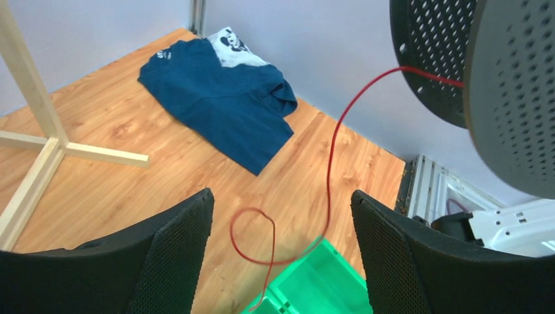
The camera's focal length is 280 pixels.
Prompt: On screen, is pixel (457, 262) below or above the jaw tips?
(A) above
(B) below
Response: (B) below

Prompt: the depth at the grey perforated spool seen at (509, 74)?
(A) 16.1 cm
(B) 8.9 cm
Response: (B) 8.9 cm

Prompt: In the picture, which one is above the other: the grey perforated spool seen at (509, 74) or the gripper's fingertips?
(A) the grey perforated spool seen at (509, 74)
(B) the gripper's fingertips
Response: (A) the grey perforated spool seen at (509, 74)

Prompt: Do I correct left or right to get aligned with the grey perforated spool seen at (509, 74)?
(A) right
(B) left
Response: (A) right

